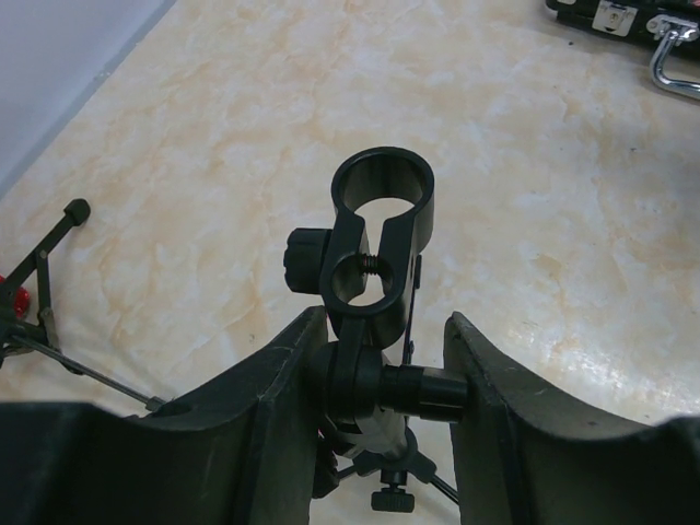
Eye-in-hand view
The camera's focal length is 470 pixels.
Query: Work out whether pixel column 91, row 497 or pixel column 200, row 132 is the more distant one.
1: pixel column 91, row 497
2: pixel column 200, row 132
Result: 2
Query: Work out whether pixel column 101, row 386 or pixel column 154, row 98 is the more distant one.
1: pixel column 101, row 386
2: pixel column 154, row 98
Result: 2
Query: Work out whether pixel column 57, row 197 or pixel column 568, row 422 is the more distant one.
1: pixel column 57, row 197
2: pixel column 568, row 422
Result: 1
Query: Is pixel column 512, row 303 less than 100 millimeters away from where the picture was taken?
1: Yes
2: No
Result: 2
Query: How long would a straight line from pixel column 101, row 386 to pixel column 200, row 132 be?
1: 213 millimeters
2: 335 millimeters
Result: 1
